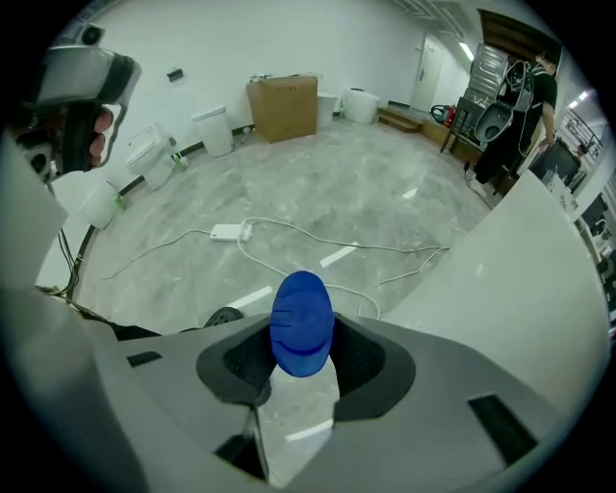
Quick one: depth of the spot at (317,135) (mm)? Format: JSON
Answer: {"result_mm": 1457}
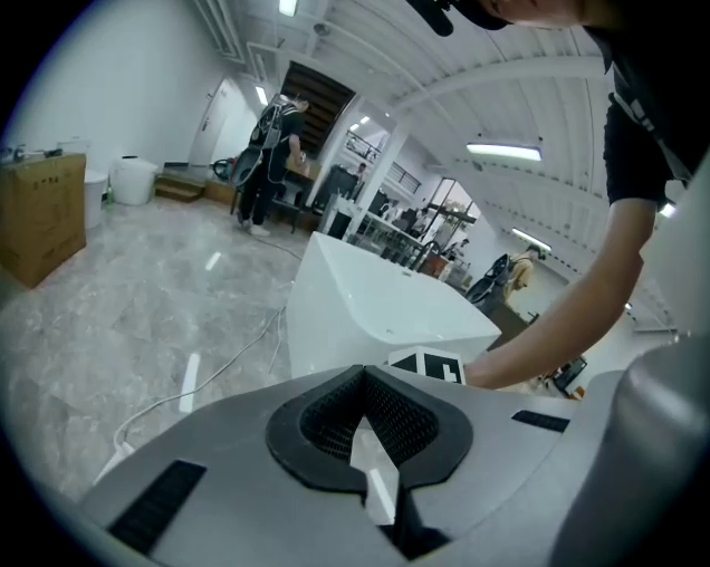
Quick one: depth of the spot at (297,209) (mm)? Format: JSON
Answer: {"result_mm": 2396}
